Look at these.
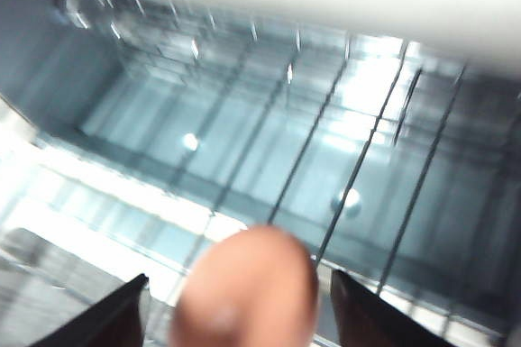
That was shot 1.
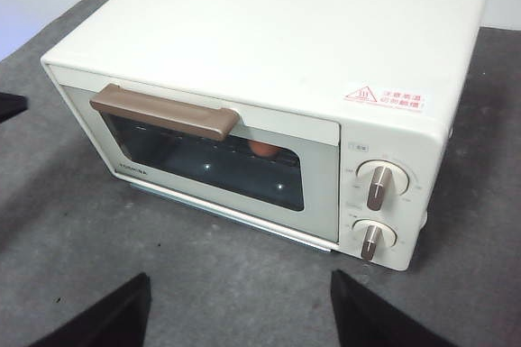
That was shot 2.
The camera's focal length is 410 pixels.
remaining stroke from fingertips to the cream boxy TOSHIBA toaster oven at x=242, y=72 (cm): 22.4
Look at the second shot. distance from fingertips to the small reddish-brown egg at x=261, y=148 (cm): 24.5
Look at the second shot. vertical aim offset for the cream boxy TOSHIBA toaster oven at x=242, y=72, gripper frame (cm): 4.1 up
